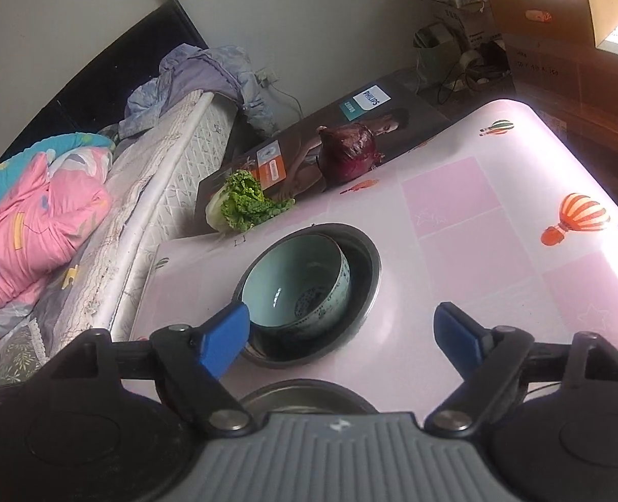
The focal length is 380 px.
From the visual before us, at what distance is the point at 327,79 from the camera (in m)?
1.690

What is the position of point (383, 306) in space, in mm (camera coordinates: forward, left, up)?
(359, -71, -54)

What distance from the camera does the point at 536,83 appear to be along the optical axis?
2.583ft

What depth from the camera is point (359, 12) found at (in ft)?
4.795

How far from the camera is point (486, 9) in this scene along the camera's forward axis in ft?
3.469

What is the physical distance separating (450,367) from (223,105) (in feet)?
4.886

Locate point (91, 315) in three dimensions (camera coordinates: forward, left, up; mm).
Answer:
(593, 389, -121)

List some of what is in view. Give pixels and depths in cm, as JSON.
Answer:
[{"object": "bed", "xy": [30, 235], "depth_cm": 70.7}, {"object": "steel bowl", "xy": [365, 266], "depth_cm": 35.2}, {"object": "teal bowl", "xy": [295, 281], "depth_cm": 41.4}]

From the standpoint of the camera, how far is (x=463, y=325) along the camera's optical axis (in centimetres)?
9.9

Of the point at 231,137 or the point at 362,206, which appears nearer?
the point at 362,206

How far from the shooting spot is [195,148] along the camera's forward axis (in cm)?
117.2

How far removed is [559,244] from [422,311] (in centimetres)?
14.3

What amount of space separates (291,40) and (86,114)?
1145mm

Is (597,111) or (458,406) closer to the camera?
(458,406)

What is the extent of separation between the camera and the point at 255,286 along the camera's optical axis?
0.401 m

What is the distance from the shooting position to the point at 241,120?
165.7 centimetres

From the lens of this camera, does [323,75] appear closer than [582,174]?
No

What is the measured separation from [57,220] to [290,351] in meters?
0.753
